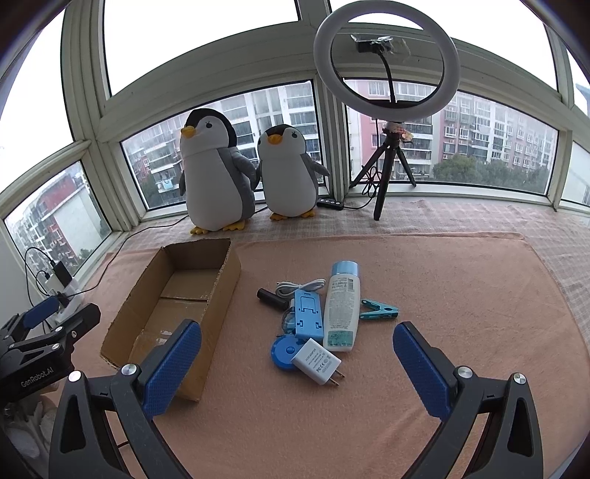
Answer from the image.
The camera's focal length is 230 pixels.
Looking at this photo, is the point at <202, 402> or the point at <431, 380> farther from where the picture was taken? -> the point at <202, 402>
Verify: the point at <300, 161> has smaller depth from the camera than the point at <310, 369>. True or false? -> false
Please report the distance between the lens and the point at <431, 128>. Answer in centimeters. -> ~46.7 cm
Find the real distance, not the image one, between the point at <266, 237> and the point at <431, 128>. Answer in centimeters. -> ~53.1 cm
